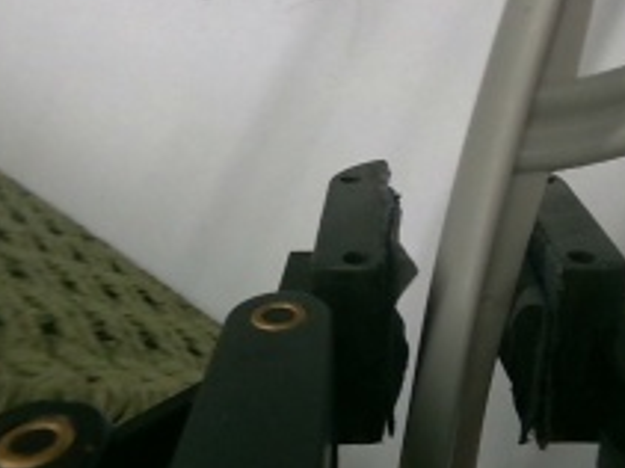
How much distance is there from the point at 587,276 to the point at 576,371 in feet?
0.042

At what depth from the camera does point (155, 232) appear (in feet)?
0.736

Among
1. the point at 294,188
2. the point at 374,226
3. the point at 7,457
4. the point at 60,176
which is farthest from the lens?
the point at 60,176

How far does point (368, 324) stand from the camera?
8.4 cm

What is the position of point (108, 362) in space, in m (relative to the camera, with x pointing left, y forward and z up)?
(0.032, 0.108, -0.021)

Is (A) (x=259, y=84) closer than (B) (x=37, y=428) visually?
No

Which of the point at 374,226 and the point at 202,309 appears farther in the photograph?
the point at 202,309

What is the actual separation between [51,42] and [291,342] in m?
0.278

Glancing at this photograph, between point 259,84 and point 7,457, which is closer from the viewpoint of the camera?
point 7,457

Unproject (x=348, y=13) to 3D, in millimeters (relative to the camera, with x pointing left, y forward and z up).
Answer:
(-12, 201, 69)

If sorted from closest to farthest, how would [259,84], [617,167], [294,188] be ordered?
[617,167] < [294,188] < [259,84]

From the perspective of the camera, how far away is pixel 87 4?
299mm

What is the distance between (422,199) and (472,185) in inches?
3.47

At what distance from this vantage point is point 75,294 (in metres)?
0.153

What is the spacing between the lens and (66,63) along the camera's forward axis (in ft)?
0.964

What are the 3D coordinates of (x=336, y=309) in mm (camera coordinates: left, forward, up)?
(-3, 84, -10)

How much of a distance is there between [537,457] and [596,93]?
0.282ft

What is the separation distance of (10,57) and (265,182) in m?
0.191

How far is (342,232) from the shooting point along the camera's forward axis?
0.301ft

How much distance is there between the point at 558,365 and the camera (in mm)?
78

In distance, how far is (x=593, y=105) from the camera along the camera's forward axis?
73mm

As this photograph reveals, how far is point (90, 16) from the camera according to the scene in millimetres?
294

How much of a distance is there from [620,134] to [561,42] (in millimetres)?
13
